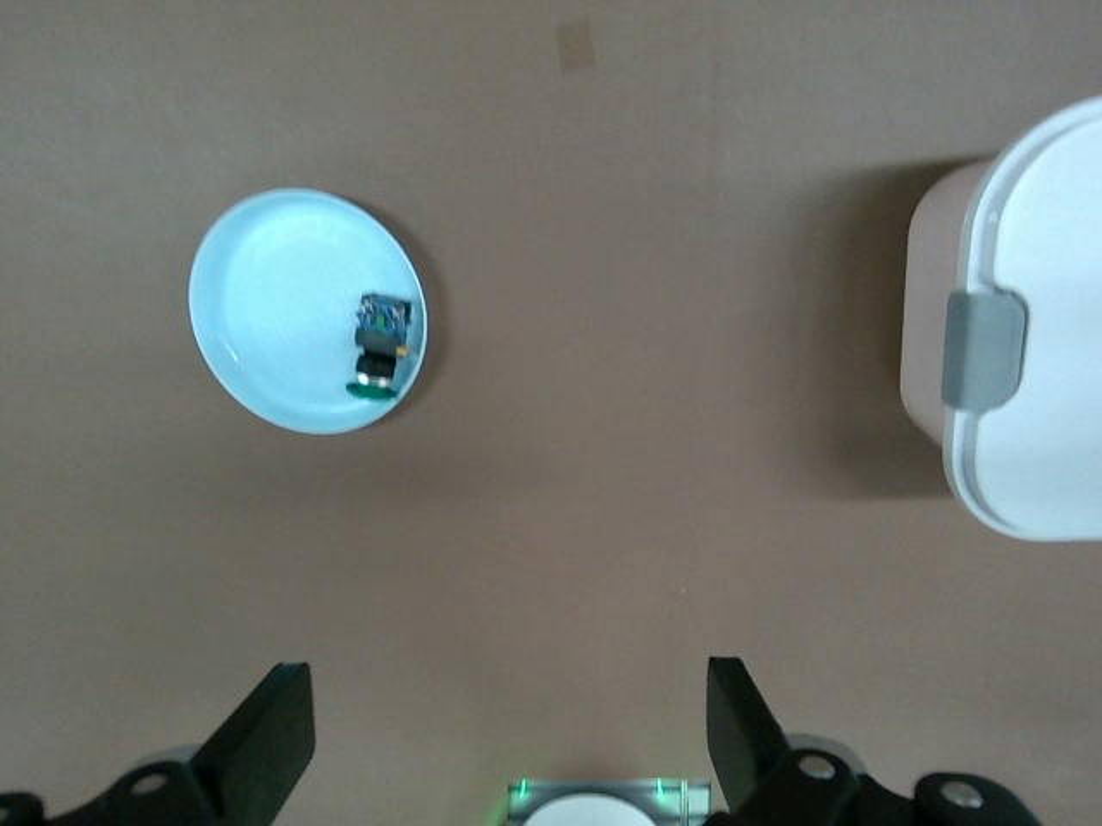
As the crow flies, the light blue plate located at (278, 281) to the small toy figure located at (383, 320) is 9.7 cm.
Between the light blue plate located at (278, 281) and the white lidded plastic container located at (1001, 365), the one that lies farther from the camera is the light blue plate.
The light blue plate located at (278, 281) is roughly 18.3 cm across.
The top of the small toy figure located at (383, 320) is 3.2 cm above the table.
